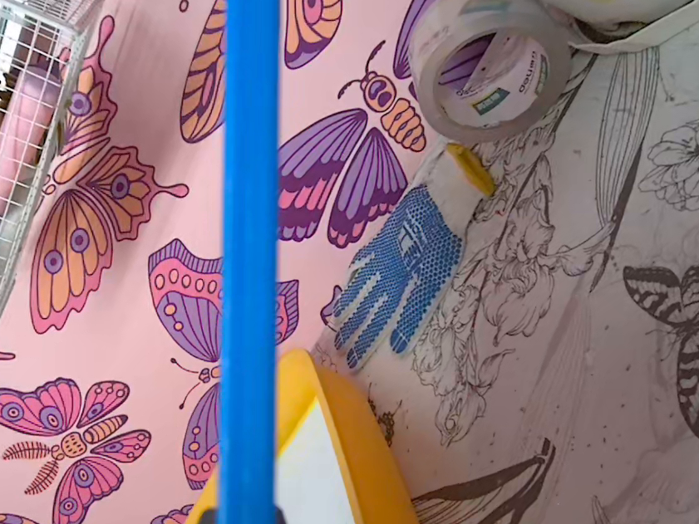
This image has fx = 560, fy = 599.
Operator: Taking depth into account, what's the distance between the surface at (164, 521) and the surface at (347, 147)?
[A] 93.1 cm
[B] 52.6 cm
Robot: [B] 52.6 cm
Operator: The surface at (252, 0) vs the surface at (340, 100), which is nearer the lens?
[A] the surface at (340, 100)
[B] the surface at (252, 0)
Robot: [B] the surface at (252, 0)
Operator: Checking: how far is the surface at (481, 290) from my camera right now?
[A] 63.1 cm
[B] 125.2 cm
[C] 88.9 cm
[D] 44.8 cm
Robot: [D] 44.8 cm
